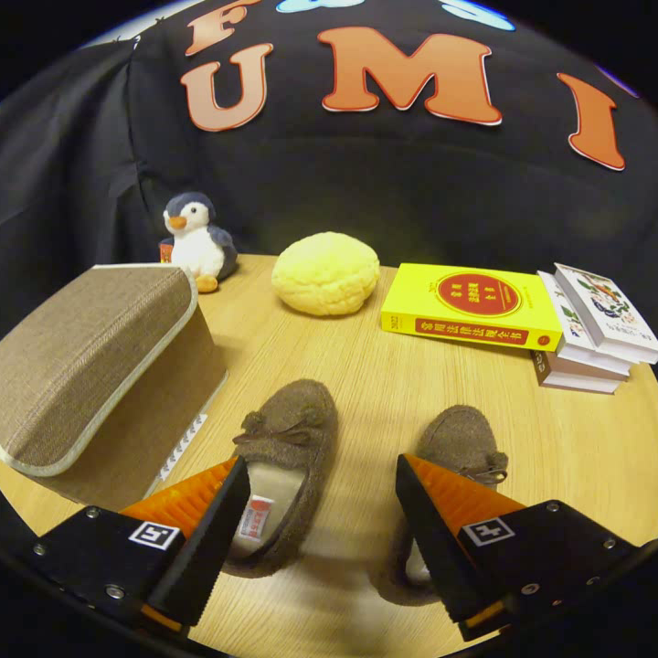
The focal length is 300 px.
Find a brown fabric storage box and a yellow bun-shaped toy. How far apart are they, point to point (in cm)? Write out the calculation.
Brown fabric storage box: at (96, 375), depth ≈ 17.9 cm
Yellow bun-shaped toy: at (325, 273), depth ≈ 42.6 cm
Difference across the image ≈ 22.6 cm
Depth difference = 42.6 - 17.9 = 24.7 cm
Total distance = √(difference across the image² + depth difference²) = √(22.6² + 24.7²) = 33.5 cm
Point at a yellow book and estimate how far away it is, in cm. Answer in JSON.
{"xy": [471, 306], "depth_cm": 39.3}
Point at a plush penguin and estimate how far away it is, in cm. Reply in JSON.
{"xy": [196, 239], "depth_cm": 52.0}
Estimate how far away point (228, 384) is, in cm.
38.2
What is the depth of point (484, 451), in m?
0.21
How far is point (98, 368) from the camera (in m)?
0.18
